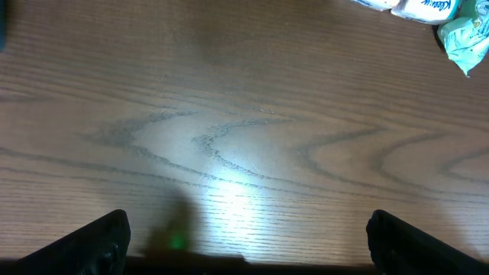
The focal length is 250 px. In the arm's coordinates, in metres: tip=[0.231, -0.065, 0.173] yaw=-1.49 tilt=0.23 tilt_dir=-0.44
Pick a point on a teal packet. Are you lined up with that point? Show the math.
Teal packet: pixel (464, 33)
Where the gripper would land: (225, 126)
Gap right in the picture ≈ 0.237 m
Gap up in the picture ≈ 0.098 m
Picture right, in the arm's axes = (cos(yaw), sin(yaw)) = (cos(-1.49), sin(-1.49)) = (0.081, -0.997)
Picture up, in the arm's axes = (-sin(yaw), cos(yaw)) = (0.997, 0.081)
Move = gap right × picture right + gap up × picture up = 0.237 × (0.081, -0.997) + 0.098 × (0.997, 0.081) = (0.117, -0.228) m
New position = tip + move = (0.231, -0.065) + (0.117, -0.228) = (0.348, -0.293) m
Distance to move = √(0.117² + (-0.228)²) = 0.256 m
Lined up (within 0.02 m)? 0.256 ≥ 0.02, so no
